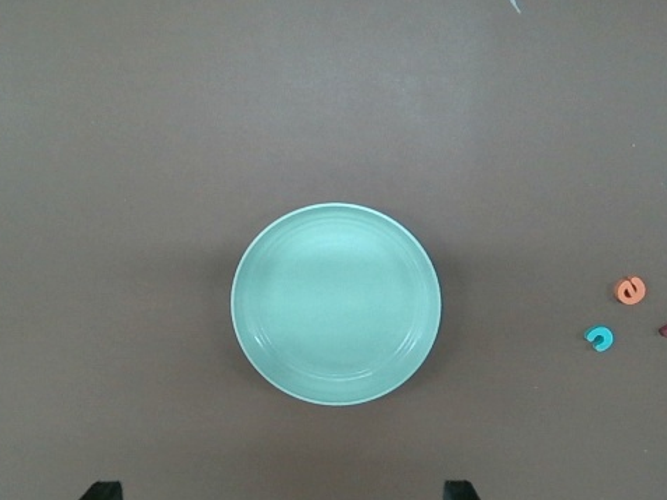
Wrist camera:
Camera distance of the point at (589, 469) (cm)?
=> approximately 55 centimeters
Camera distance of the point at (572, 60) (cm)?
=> approximately 49 centimeters
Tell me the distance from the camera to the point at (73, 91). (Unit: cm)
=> approximately 51 centimeters
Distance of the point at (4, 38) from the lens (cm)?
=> approximately 51 centimeters
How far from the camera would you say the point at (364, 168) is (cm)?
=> approximately 51 centimeters
